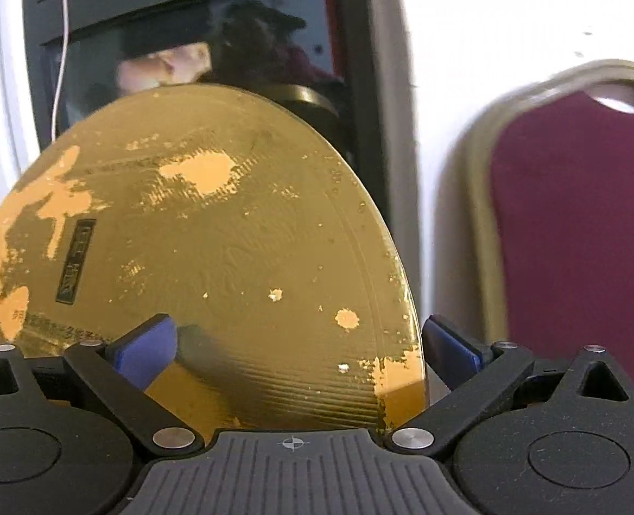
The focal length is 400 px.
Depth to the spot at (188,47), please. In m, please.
Maybe 0.44 m.
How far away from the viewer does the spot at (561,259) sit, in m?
0.34 m, roughly.
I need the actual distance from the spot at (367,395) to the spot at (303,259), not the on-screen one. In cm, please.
Estimated: 5 cm.
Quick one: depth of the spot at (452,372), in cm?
Somewhere near 11 cm.
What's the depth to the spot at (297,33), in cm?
Estimated at 43 cm.
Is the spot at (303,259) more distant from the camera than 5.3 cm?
yes
